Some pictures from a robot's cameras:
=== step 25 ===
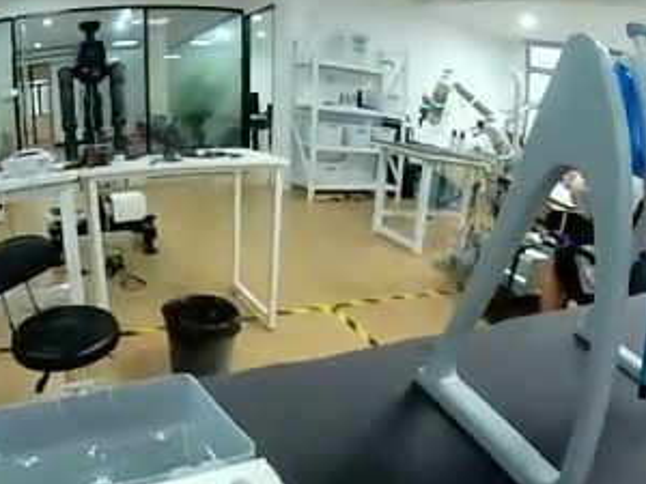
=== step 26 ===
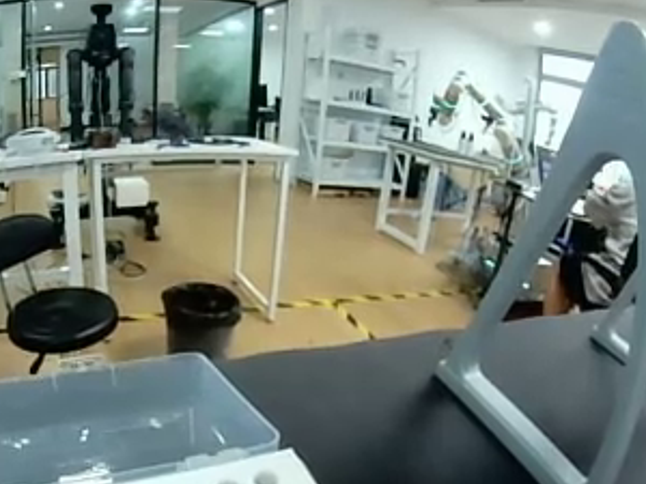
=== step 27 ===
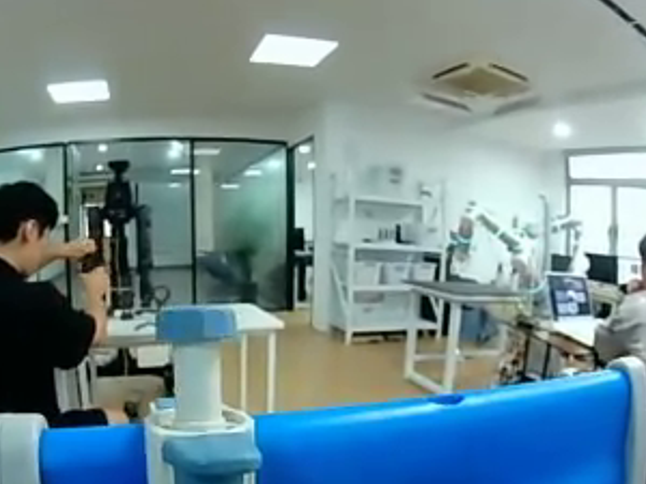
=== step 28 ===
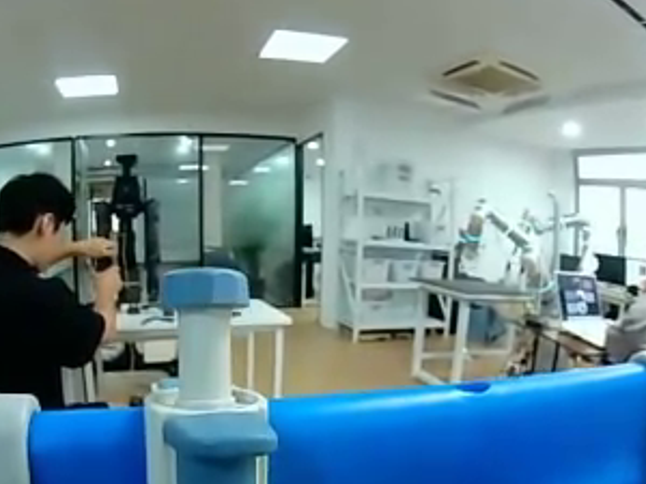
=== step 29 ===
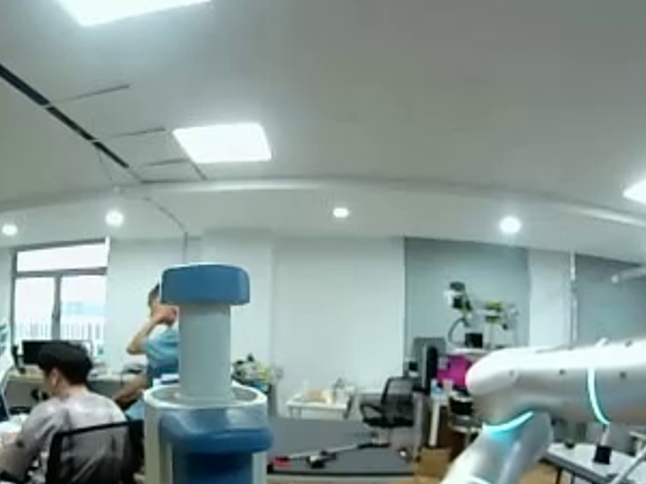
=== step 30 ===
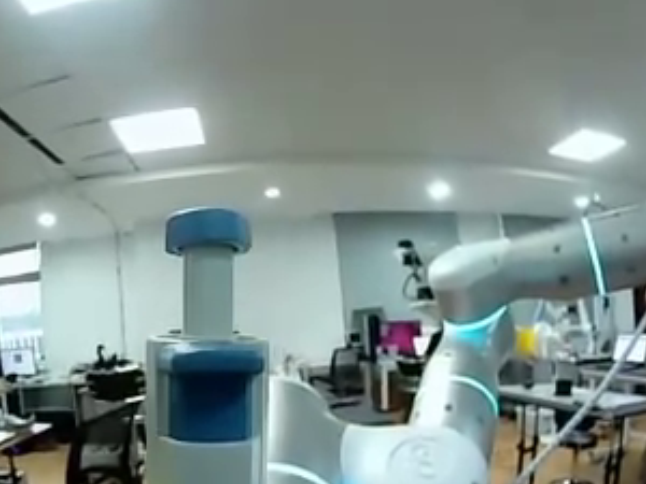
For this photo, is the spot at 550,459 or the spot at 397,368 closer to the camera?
spot at 550,459

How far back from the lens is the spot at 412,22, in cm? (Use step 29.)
192

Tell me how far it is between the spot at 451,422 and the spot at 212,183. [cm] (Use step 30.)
398

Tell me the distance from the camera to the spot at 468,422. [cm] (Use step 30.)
41

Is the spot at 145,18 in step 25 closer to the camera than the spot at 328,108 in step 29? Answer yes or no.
No

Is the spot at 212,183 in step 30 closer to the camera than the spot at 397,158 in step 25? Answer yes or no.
Yes

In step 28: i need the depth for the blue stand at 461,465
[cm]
12

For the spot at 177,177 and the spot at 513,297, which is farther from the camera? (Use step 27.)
spot at 177,177

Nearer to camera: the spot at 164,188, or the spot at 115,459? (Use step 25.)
spot at 115,459

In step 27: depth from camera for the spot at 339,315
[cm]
470

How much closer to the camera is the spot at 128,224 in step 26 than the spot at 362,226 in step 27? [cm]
178

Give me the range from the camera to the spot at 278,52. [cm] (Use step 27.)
357

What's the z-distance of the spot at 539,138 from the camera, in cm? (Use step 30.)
371

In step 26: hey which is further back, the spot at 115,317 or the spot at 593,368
spot at 115,317

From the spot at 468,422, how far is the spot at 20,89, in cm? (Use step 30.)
267

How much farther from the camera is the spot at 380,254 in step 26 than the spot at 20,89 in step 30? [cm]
102

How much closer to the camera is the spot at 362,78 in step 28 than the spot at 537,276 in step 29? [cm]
132

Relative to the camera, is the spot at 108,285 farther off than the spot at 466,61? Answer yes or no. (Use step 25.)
No

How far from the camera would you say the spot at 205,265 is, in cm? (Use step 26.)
247

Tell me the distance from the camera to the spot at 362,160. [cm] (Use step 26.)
477

